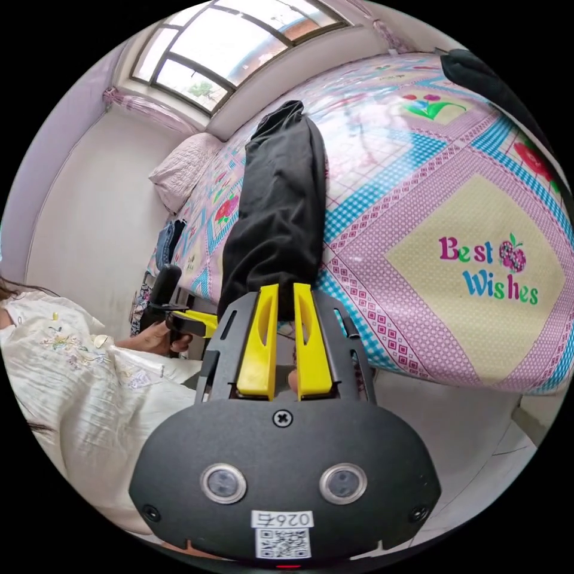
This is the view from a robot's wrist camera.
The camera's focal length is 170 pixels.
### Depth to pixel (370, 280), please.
approximately 18.4cm

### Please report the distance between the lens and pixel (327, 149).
approximately 28.2cm

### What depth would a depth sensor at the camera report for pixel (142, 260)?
approximately 163.4cm

